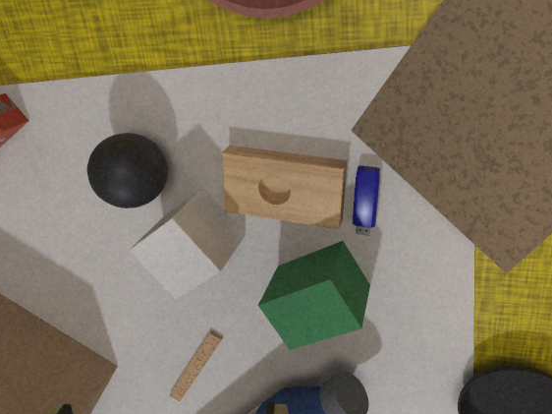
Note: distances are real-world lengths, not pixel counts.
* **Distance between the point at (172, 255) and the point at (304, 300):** 3 in
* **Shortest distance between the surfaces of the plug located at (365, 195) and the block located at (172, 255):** 3 in
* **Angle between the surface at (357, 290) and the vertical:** 0 deg
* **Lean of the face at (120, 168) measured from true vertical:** 55 deg
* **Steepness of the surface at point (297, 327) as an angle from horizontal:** 0 deg
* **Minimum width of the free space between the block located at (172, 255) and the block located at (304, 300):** 1 in
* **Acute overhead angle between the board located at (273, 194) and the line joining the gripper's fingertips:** 3 deg
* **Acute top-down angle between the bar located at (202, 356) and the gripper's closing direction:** 60 deg
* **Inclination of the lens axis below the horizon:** 57 deg
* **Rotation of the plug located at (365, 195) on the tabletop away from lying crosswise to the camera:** 89 deg
